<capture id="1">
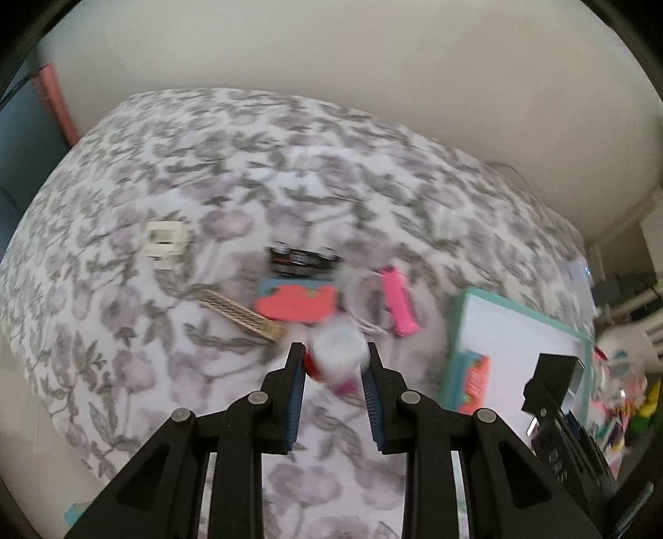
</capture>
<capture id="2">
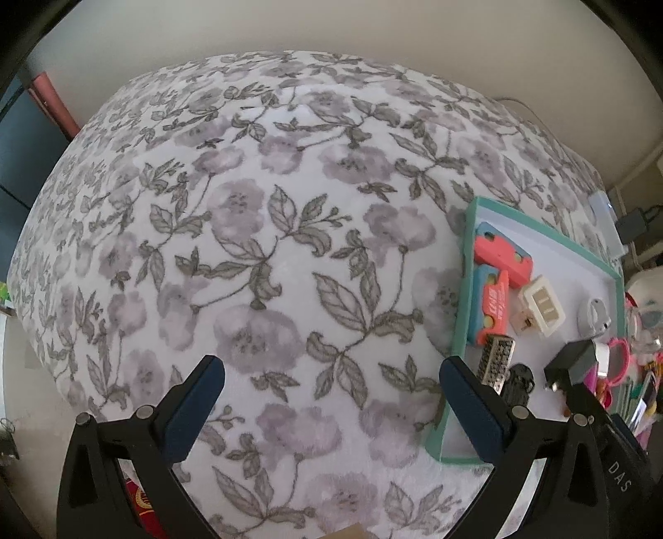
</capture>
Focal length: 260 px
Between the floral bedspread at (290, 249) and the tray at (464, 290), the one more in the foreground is the tray.
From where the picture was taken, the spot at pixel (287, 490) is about 16.1 centimeters away.
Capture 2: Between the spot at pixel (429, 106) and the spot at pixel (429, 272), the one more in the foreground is the spot at pixel (429, 272).
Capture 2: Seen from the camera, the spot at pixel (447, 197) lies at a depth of 23.3 centimeters.
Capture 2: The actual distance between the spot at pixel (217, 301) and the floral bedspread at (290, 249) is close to 8.0 centimeters.
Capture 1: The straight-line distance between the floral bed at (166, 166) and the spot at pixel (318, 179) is 24.7 centimeters.
